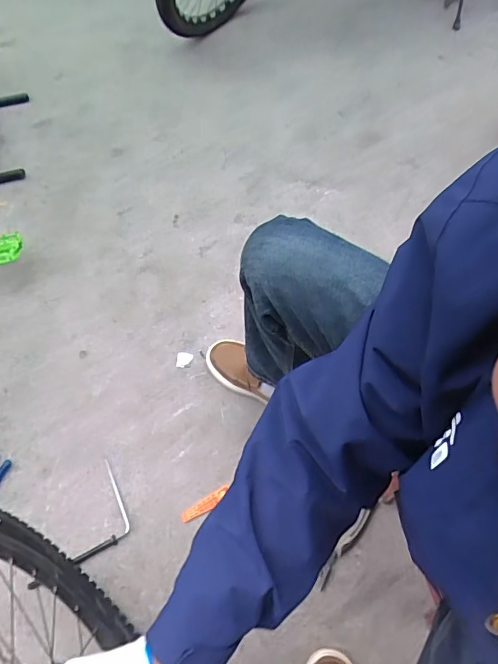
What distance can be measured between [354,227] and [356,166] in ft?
0.623

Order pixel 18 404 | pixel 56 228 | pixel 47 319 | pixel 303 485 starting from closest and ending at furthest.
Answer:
pixel 303 485 < pixel 18 404 < pixel 47 319 < pixel 56 228

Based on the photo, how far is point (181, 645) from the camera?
372 mm

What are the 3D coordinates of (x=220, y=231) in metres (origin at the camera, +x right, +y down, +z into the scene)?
(-0.073, -0.258, 1.174)

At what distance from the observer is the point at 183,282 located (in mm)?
1120

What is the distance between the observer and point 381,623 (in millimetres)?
784

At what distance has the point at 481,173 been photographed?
24.6 cm

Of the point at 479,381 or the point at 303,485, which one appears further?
the point at 303,485

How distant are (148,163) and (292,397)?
1.051 metres

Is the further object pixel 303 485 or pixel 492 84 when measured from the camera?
pixel 492 84

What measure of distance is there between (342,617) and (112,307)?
815 mm

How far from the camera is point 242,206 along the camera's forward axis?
1186mm

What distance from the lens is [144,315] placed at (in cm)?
109.6

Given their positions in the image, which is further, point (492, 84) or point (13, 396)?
point (492, 84)

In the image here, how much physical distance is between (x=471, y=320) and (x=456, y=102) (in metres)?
1.265

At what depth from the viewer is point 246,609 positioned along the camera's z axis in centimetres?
38.7

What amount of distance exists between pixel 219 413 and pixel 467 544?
75.5 cm

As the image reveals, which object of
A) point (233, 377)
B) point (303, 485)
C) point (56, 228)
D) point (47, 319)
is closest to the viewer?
point (303, 485)

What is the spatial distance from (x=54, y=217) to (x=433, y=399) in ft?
3.998

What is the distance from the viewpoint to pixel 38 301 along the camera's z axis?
1.155 metres

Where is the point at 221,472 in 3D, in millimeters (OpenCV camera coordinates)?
(-55, 287, 932)

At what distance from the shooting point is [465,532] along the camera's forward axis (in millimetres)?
260

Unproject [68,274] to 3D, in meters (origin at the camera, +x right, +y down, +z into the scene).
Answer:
(-0.463, -0.146, 1.169)
